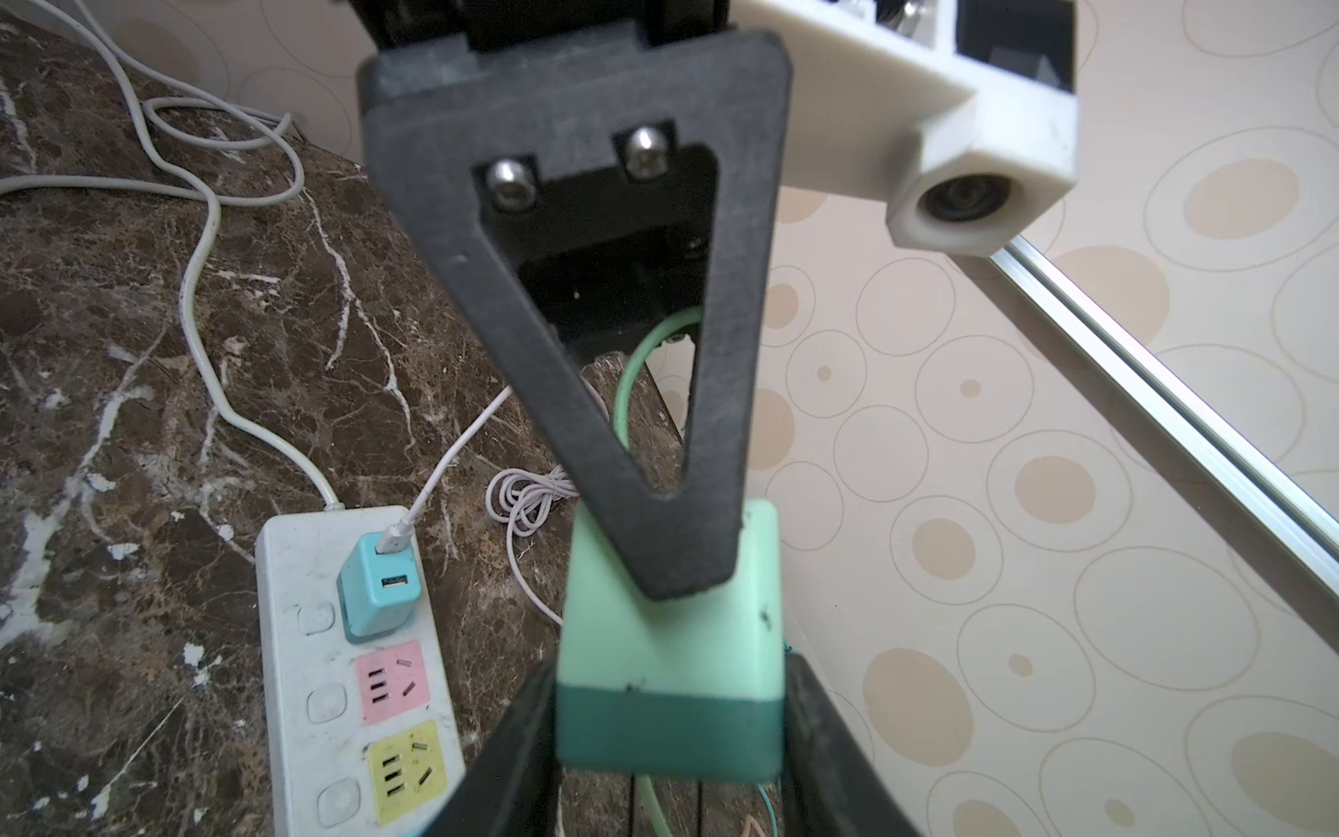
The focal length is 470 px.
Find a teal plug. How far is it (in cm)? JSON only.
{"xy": [379, 585], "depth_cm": 23.9}
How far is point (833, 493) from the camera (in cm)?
57.1
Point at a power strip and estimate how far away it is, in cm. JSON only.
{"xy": [365, 739], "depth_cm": 23.7}
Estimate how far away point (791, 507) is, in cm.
60.3
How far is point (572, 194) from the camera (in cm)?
7.3
